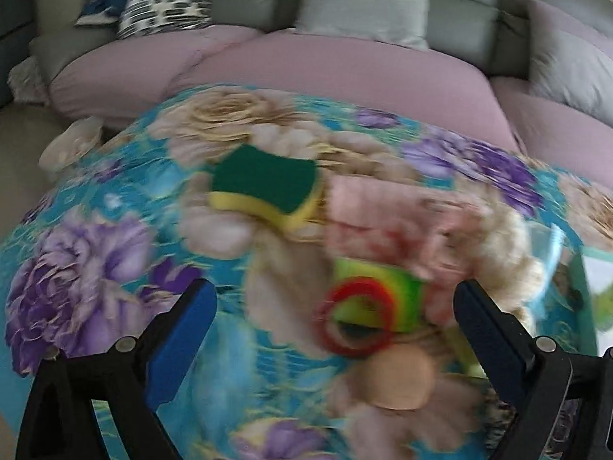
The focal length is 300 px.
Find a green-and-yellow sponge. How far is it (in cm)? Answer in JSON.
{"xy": [276, 189], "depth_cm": 26.5}
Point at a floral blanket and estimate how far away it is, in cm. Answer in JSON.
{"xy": [267, 416], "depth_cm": 15.5}
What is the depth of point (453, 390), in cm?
17.4
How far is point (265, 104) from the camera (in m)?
0.438
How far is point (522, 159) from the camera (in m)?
0.401
